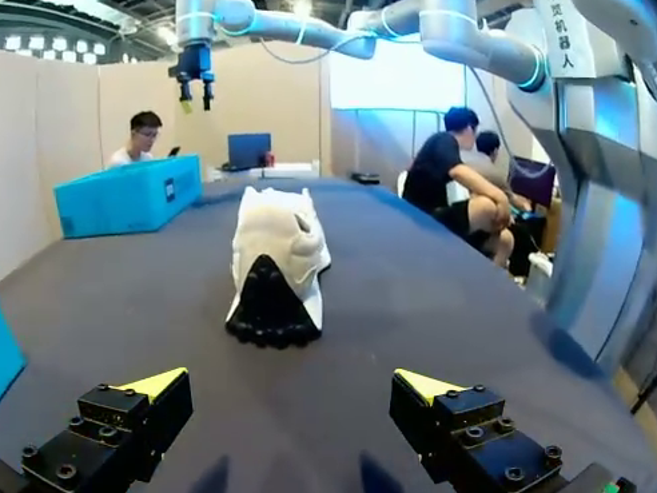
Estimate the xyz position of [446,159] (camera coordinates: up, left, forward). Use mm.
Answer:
(430, -590, 1266)

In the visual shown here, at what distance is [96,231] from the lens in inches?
19.40

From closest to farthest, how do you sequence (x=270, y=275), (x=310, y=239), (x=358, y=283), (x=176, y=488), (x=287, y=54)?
(x=176, y=488)
(x=270, y=275)
(x=310, y=239)
(x=358, y=283)
(x=287, y=54)

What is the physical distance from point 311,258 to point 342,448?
6.12 inches

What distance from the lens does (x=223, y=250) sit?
440mm

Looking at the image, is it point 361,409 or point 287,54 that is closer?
point 361,409

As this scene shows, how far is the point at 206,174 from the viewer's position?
2.512 meters

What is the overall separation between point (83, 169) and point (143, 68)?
1125 mm

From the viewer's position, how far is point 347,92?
198.7cm

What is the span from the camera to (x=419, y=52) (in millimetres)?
1561

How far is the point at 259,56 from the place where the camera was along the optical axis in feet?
6.892

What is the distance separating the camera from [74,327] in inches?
8.48

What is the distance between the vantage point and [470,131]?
144.7cm

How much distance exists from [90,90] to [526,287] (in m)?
3.657

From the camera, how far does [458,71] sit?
1.462 m

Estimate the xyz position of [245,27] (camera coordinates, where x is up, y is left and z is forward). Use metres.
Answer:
(0.631, 0.208, 0.598)

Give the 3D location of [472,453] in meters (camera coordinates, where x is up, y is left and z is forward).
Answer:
(-0.051, -0.039, 0.050)

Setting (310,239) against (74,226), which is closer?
(310,239)

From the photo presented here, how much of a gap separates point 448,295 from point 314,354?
0.655 ft

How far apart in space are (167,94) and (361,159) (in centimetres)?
200.4

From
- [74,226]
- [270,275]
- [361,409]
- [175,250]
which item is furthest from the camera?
[74,226]

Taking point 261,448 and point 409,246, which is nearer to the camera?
point 261,448

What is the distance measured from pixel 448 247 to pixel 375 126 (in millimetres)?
2012
